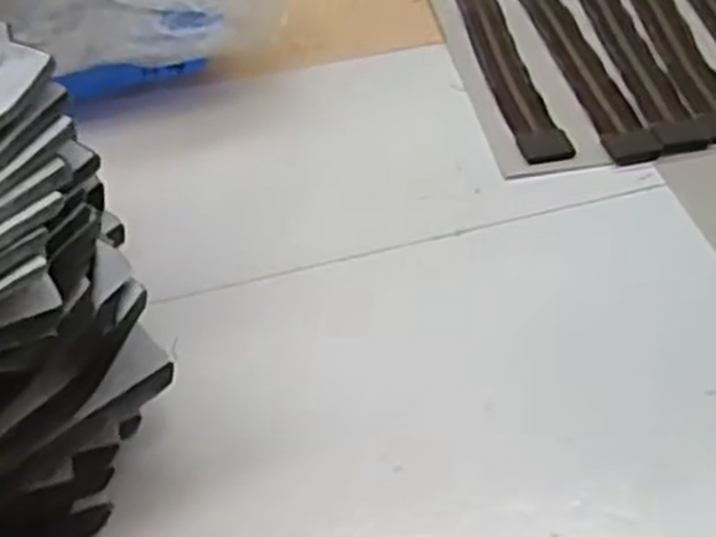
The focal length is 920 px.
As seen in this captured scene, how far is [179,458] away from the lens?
1.536 ft

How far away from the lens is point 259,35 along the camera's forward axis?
0.679 m

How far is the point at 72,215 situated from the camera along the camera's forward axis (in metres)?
0.441

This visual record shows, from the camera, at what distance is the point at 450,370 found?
0.508 metres

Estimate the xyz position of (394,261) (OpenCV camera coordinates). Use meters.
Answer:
(0.022, -0.004, 0.555)

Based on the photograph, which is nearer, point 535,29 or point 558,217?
point 558,217

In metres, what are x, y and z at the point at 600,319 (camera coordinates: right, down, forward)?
(0.137, 0.029, 0.515)

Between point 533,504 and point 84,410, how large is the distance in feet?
0.700

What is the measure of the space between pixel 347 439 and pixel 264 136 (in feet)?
0.782

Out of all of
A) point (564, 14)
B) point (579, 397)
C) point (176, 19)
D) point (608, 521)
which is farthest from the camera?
point (564, 14)

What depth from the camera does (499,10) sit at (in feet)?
2.426

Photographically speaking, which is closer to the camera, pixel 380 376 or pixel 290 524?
pixel 290 524

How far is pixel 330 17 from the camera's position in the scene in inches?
29.34

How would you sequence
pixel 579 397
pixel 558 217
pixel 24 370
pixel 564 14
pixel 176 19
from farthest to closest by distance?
pixel 564 14 → pixel 176 19 → pixel 558 217 → pixel 579 397 → pixel 24 370

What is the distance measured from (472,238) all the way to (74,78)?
303 millimetres

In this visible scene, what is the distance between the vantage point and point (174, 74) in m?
0.689

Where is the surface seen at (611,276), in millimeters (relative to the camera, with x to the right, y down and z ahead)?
(148, 5, 534)

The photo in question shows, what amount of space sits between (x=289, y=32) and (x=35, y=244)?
1.216 ft

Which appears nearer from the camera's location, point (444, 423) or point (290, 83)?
point (444, 423)

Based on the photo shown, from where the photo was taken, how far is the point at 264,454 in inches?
18.58

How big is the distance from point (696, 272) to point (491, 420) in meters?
0.156

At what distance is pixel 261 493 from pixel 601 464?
6.64 inches

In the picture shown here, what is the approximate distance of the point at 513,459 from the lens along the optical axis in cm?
46.3
